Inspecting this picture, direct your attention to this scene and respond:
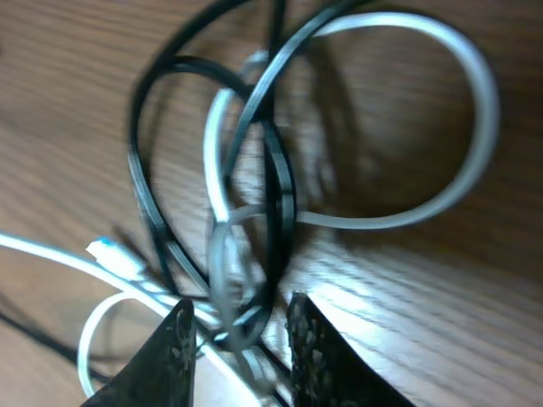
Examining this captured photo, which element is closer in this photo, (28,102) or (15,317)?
(28,102)

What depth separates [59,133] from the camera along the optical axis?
0.148m

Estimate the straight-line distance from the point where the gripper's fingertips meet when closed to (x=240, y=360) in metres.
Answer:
0.035

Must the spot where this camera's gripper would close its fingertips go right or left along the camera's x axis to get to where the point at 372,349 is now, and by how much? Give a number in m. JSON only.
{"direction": "right", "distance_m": 0.041}

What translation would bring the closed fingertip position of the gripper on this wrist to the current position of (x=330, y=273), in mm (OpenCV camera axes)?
(28, -13, 23)

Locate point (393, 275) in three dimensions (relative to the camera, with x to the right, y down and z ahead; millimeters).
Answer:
(35, 21, 110)

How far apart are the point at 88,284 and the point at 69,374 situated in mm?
65

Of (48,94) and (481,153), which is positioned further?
(48,94)

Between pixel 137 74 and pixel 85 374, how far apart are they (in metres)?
0.154

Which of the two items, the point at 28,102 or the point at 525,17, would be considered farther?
the point at 28,102

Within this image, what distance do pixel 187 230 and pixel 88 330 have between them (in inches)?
3.43

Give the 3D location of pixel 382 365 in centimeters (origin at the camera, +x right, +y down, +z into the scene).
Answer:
(3.4, 5.1, 11.8)

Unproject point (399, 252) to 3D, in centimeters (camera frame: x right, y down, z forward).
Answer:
(3.6, 1.4, 10.8)

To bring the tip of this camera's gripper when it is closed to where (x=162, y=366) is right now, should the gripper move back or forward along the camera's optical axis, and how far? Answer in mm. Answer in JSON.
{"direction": "back", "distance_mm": 34}

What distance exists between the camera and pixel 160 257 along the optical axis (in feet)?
0.461

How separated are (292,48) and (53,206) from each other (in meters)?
0.130

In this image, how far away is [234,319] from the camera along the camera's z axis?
0.402 feet

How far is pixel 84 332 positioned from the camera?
173mm

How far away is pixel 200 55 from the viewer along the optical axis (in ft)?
0.381

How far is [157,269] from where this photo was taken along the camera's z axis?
0.474ft

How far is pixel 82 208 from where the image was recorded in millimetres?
154

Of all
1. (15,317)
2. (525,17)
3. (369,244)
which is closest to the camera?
(525,17)

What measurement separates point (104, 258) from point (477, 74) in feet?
0.488

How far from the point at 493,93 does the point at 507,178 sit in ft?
0.068

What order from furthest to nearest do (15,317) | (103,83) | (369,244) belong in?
1. (15,317)
2. (103,83)
3. (369,244)

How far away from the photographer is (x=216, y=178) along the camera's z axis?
0.395ft

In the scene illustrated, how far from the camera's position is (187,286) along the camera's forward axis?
13.8 centimetres
